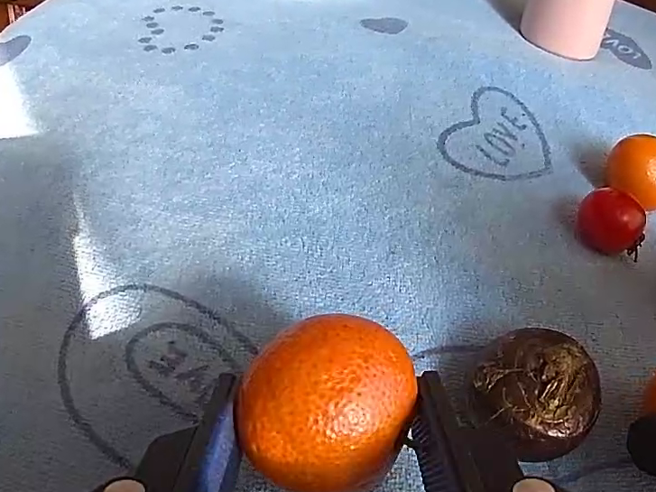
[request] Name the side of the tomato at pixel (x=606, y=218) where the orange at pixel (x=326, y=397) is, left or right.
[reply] Left.
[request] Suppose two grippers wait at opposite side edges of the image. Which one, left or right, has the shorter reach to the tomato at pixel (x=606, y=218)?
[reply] Right.
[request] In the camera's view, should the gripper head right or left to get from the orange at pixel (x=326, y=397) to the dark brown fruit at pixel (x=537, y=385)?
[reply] Right.
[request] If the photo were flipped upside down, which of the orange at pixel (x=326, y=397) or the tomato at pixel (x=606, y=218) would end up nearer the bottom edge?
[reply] The tomato.
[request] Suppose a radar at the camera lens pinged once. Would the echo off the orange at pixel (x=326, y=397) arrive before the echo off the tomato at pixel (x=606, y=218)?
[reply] Yes.
